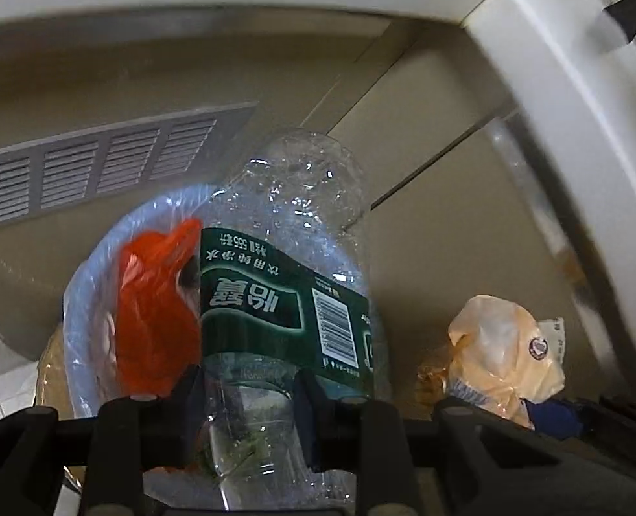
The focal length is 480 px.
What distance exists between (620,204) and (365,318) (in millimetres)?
142

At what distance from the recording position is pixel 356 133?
14.06 inches

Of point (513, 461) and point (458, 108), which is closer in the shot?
point (513, 461)

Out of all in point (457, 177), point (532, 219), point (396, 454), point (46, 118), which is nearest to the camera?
point (396, 454)

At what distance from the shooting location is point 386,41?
0.283 metres

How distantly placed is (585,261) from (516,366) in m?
0.079

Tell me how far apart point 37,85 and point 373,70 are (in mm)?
218

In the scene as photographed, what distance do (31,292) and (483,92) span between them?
1.268 feet

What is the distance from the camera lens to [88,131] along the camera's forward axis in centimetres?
22.0

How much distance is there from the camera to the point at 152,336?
31.1cm

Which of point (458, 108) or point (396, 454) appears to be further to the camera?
point (458, 108)

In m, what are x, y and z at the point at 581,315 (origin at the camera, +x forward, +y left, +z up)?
(0.249, -0.152, -0.032)

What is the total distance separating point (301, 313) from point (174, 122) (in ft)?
0.470

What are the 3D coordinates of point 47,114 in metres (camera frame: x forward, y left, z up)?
(0.188, 0.120, 0.066)

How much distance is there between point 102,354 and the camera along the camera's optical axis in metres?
0.307

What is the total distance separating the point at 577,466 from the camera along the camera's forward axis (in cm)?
7.0

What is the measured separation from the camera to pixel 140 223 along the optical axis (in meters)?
0.332

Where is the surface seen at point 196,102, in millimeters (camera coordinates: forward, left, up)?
(250, 65, 85)

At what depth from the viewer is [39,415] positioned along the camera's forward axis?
0.283 ft

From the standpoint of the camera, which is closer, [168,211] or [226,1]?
[226,1]

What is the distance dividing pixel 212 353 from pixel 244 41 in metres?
0.150

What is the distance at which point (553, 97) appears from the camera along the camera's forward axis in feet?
0.712

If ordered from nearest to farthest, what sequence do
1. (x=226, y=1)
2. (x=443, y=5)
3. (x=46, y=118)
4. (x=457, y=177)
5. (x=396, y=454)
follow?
(x=396, y=454)
(x=226, y=1)
(x=46, y=118)
(x=443, y=5)
(x=457, y=177)
